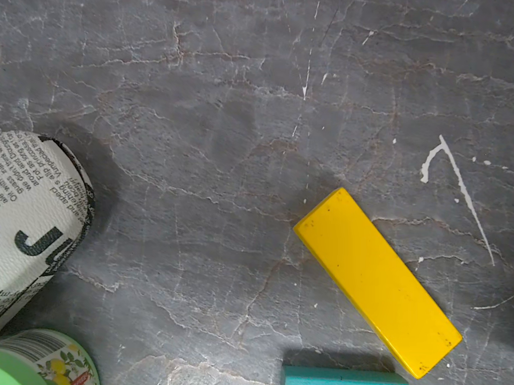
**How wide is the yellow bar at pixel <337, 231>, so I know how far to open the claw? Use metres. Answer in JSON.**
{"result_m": 0.031}

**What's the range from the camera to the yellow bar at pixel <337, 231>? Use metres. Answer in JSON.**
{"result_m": 0.165}

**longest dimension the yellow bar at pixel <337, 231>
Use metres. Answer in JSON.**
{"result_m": 0.092}

